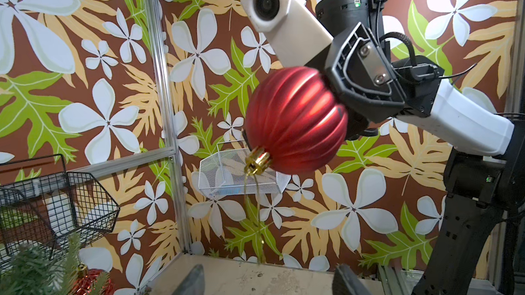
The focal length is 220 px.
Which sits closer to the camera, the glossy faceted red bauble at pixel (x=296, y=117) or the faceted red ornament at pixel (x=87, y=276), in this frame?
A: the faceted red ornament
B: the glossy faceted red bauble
B
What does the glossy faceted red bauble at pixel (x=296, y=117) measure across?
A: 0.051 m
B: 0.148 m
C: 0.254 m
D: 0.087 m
A
